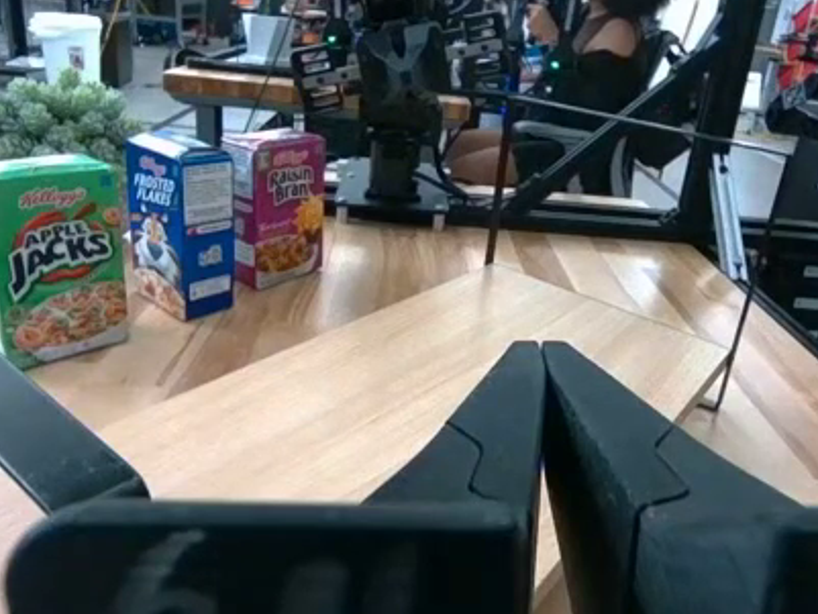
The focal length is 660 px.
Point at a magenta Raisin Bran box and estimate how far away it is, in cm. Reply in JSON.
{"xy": [280, 158], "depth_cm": 53.3}
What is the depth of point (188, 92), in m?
1.664
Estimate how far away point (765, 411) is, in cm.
46.8
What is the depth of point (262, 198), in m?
0.527
